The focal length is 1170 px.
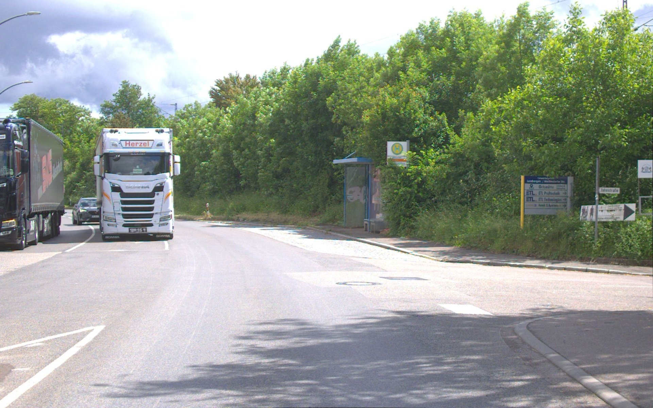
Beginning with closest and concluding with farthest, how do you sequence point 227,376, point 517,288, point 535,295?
point 227,376
point 535,295
point 517,288

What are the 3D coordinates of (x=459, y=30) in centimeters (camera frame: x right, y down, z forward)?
(529, -658, 4556)

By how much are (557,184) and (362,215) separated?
17378 millimetres

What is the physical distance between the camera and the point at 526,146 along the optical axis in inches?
1360

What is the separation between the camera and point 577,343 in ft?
37.6

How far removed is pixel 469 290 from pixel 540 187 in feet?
43.6

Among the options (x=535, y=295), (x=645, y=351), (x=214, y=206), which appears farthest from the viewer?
(x=214, y=206)

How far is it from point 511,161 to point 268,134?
38.9 meters

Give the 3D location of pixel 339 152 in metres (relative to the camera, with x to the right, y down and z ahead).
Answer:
(0.76, -2.35, 58.25)

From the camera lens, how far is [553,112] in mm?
34476

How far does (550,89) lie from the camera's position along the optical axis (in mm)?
32297

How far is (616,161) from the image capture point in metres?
31.9

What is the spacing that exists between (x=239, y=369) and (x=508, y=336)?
3.48 metres

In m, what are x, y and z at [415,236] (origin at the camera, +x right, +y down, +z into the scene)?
(3.19, 1.26, 40.71)

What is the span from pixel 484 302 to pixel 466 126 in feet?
88.4

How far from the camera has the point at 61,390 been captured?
8993 mm

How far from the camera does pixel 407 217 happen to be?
137ft

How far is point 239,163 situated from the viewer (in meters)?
77.1

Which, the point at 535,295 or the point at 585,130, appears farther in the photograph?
the point at 585,130

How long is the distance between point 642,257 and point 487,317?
1533cm

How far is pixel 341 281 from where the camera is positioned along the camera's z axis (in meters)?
20.7

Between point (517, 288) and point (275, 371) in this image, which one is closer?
point (275, 371)
